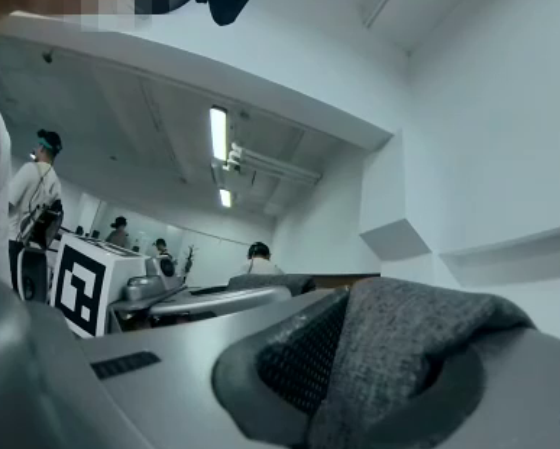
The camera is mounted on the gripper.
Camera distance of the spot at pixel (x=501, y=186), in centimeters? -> About 55.1 centimeters.
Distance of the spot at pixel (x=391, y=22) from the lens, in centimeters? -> About 116.5 centimeters.
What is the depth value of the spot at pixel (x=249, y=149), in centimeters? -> About 385.8 centimeters.
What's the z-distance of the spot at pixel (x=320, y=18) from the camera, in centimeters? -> About 121.8 centimeters.
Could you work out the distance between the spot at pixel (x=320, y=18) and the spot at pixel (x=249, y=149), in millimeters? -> About 2768 millimeters.
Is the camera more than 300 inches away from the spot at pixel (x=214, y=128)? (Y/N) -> N.
